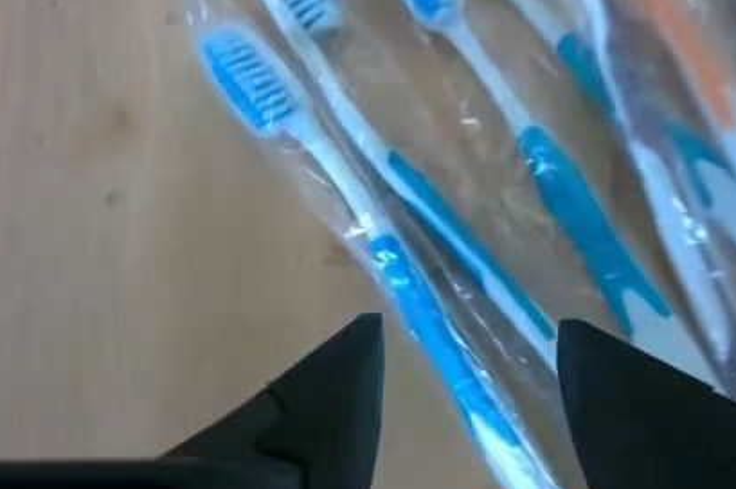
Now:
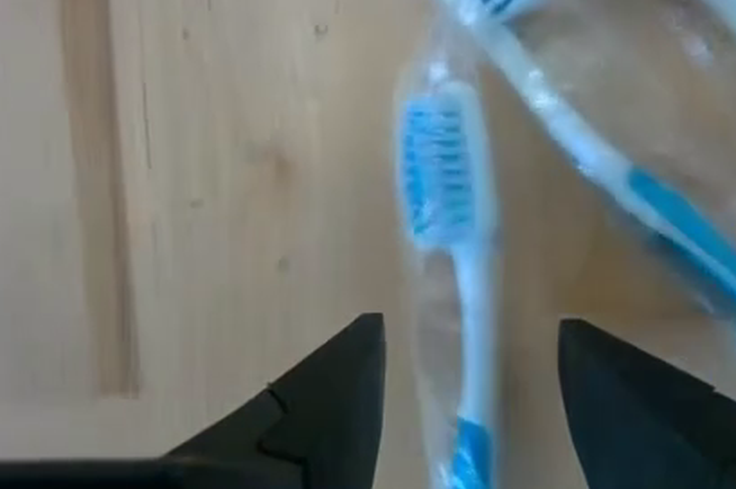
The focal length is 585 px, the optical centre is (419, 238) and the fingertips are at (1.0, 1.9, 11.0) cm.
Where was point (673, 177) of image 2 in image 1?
[420, 163]
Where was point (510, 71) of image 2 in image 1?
[312, 69]
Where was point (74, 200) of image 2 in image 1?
out of view
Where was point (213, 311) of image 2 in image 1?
[39, 234]
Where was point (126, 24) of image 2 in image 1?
out of view
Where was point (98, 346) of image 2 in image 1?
out of view
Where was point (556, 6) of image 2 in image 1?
[347, 29]
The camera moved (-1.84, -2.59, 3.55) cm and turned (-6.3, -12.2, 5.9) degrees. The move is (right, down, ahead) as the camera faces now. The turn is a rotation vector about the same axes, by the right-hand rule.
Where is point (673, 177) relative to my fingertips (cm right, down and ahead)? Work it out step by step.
In image 1: (420, 163)
Lens distortion: small
Without the rotation = (420, 163) rotated by (6.3, 12.2, -5.9) degrees = (536, 88)
Parallax in x = 536 - 673 = -137 px
Pixels from centre = 536 - 419 = 117 px
Depth = (focal length × move right - pixels from centre × move ahead) / parallax = (585 × (-1.84) - 117 × 3.55) / (-137) = (-1076.4 - 415.35) / (-137) = -1491.75 / (-137) = 10.9 cm
Right of the camera = (x - centre x) × depth / focal length = (673 - 419) × 10.9 / 585 = 4.7 cm
Down from the camera = (y - centre y) × depth / focal length = (177 - 238) × 10.9 / 585 = -1.1 cm
From the fingertips = (right, down, depth) - fingertips = (4.7, -1.1, 10.9) - (1.0, 1.9, 11.0) = (3.7, -3.0, -0.1) cm
Between the fingers? no
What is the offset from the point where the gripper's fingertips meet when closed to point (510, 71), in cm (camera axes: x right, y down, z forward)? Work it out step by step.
In image 1: (312, 69)
Lens distortion: small
Without the rotation = (312, 69) rotated by (6.3, 12.2, -5.9) degrees = (416, 7)
Parallax in x = 416 - 510 = -94 px
Pixels from centre = 416 - 419 = -3 px
Depth = (focal length × move right - pixels from centre × move ahead) / parallax = (585 × (-1.84) - (-3) × 3.55) / (-94) = (-1076.4 - (-10.65)) / (-94) = -1065.75 / (-94) = 11.3 cm
Right of the camera = (x - centre x) × depth / focal length = (510 - 419) × 11.3 / 585 = 1.8 cm
Down from the camera = (y - centre y) × depth / focal length = (71 - 238) × 11.3 / 585 = -3.2 cm
From the fingertips = (right, down, depth) - fingertips = (1.8, -3.2, 11.3) - (1.0, 1.9, 11.0) = (0.8, -5.1, 0.3) cm
Between the fingers? no
